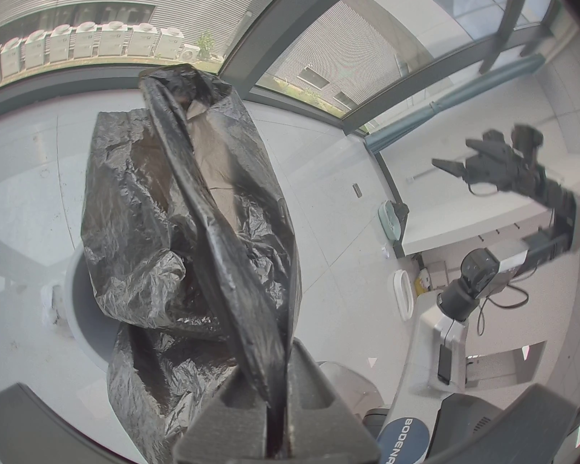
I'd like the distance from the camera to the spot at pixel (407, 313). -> 1.49 m
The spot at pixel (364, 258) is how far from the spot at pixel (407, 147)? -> 2.09 m
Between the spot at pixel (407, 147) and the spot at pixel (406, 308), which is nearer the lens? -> The spot at pixel (406, 308)
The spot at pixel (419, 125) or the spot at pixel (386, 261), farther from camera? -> The spot at pixel (419, 125)
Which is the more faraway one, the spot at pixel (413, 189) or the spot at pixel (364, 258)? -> The spot at pixel (413, 189)
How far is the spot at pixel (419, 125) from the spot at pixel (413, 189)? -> 0.88 m
